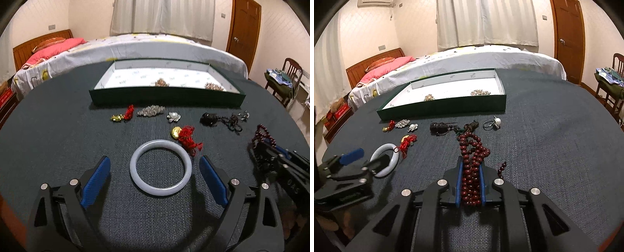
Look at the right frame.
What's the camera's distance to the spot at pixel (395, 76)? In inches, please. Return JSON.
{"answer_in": 26.1}
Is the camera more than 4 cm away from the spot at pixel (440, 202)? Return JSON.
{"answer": true}
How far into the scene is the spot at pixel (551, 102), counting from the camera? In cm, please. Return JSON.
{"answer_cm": 22.8}
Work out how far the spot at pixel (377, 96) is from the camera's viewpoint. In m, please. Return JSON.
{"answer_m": 0.511}
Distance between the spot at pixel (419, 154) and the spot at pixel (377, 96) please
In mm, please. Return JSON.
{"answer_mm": 621}
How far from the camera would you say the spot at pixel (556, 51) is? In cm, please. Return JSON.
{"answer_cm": 132.7}
